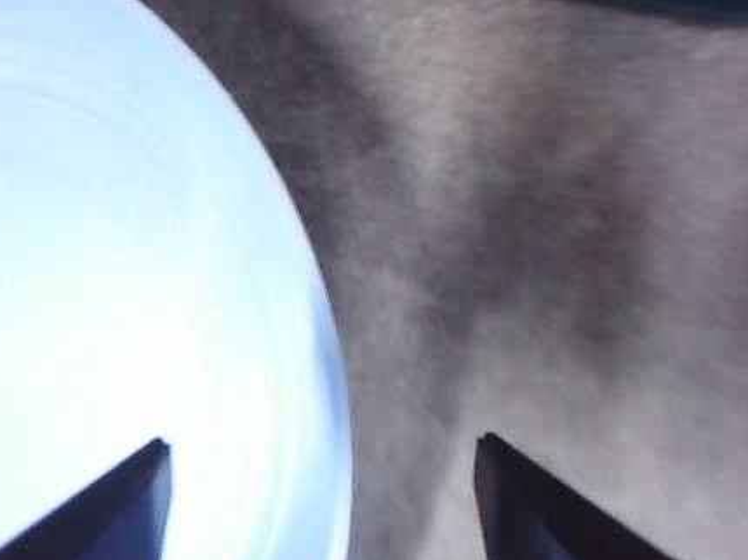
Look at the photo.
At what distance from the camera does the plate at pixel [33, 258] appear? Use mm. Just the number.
183
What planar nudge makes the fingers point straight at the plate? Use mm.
left 67, up 9
